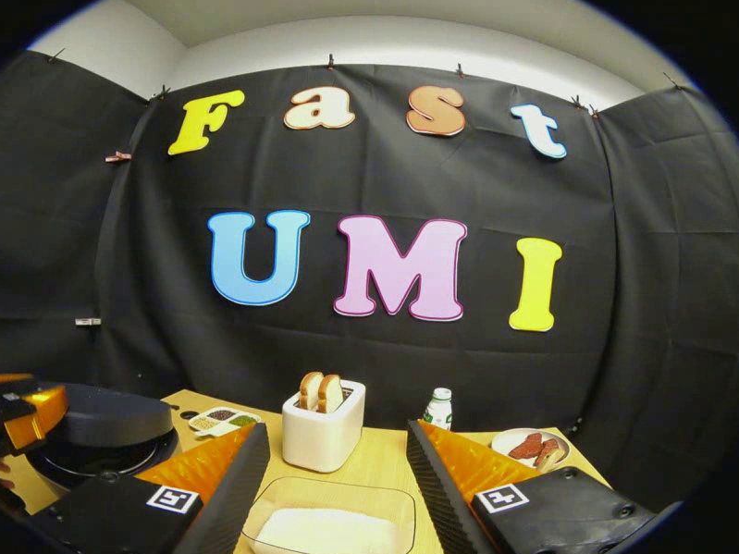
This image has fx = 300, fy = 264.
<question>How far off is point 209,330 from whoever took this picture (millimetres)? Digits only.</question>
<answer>797</answer>
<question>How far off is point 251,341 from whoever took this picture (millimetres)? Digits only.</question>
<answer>827</answer>
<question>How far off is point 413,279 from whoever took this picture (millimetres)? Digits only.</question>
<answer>842</answer>
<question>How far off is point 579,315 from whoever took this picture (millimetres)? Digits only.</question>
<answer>816</answer>
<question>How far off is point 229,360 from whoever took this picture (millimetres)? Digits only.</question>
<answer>810</answer>
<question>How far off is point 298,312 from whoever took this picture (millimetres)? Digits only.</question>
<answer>835</answer>
